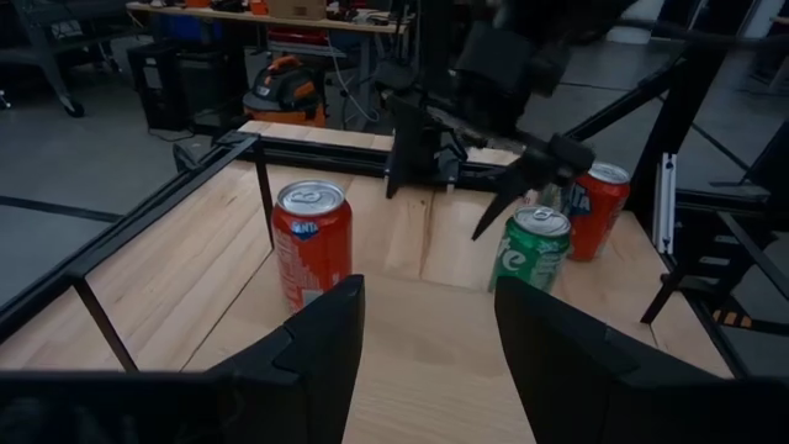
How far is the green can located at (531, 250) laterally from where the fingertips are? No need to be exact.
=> right 117 mm
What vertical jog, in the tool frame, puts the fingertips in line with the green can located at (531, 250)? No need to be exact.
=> down 97 mm
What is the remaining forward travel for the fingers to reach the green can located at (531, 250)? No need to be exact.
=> 254 mm
